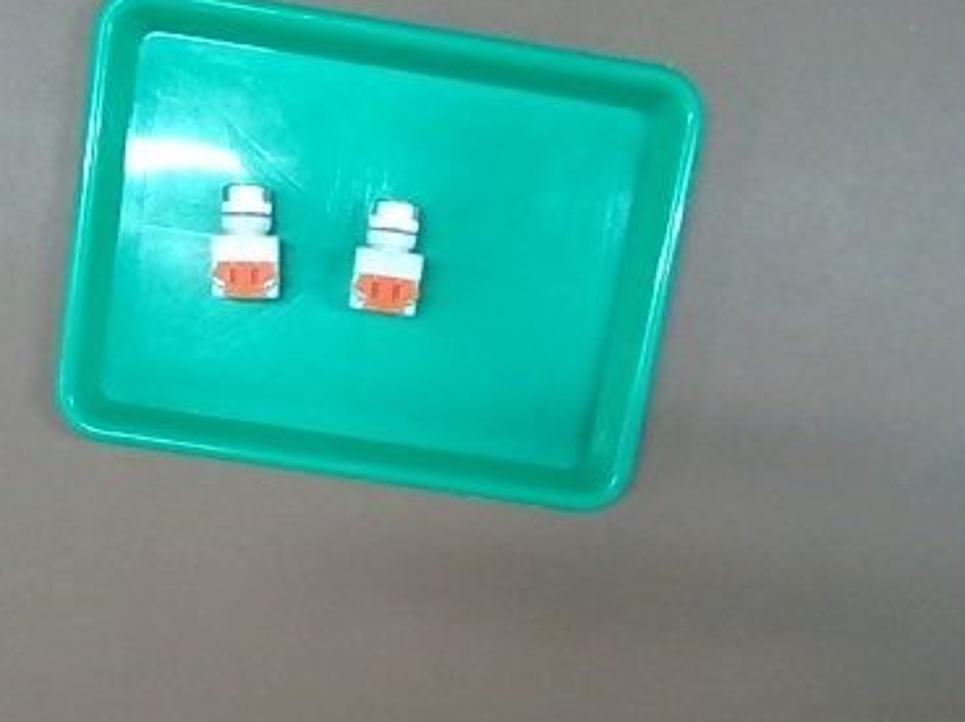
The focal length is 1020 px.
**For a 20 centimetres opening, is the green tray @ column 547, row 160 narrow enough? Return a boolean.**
false

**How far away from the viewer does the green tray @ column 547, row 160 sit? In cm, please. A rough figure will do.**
approx. 58 centimetres

